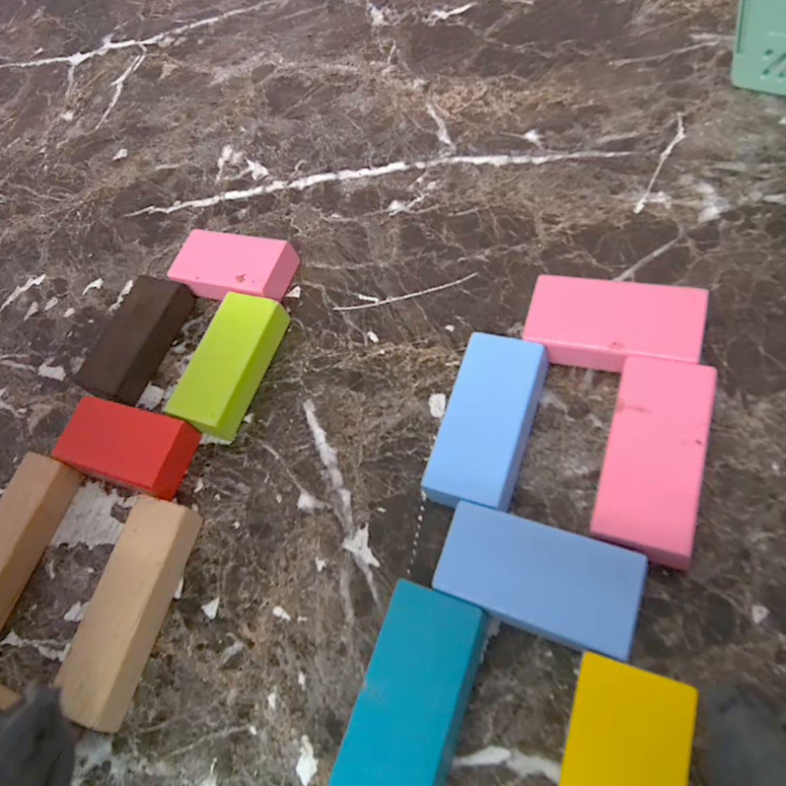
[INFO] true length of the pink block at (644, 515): 6.0 cm.
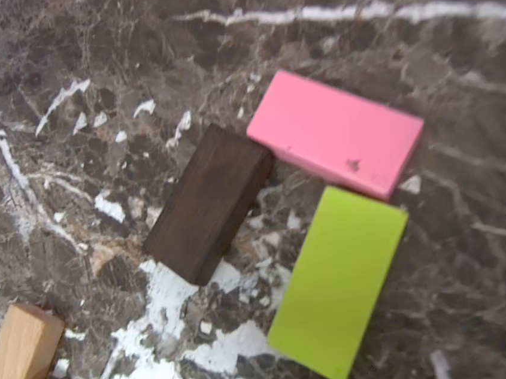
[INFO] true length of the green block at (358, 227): 6.0 cm.
